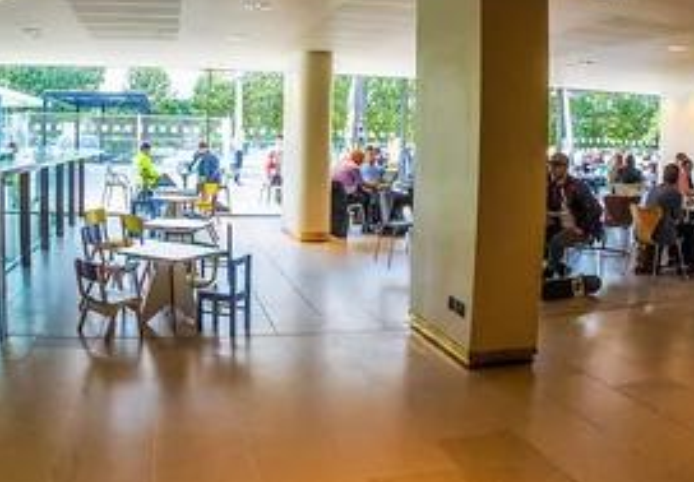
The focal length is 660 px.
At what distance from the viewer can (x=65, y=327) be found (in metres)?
5.06

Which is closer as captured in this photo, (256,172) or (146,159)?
(146,159)

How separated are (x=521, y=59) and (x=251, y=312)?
3049mm

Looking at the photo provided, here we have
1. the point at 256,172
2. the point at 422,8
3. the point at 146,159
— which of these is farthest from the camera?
the point at 256,172

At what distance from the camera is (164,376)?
4.25 meters

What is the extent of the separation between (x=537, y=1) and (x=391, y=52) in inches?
207

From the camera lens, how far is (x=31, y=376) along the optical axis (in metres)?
4.09

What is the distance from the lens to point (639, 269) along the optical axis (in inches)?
334

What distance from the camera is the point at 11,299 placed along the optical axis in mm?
5776

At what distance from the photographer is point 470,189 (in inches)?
181

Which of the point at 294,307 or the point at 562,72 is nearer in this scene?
the point at 294,307

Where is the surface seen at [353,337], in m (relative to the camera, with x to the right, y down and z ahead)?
(0.01, 0.70, 5.25)

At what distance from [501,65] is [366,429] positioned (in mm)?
2461

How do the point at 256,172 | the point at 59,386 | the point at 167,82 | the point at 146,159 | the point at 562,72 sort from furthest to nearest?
1. the point at 167,82
2. the point at 256,172
3. the point at 562,72
4. the point at 146,159
5. the point at 59,386

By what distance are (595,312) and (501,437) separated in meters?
3.10

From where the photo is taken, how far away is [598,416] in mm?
4101

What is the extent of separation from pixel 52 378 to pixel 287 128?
692cm

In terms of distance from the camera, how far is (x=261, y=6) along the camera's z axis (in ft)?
19.6

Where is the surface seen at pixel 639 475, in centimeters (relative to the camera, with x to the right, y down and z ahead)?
(132, 105, 346)

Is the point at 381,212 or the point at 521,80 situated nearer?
the point at 521,80

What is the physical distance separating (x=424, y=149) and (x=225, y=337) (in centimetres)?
212

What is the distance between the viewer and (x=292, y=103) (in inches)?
403

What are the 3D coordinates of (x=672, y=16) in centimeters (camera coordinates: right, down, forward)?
(307, -218, 642)
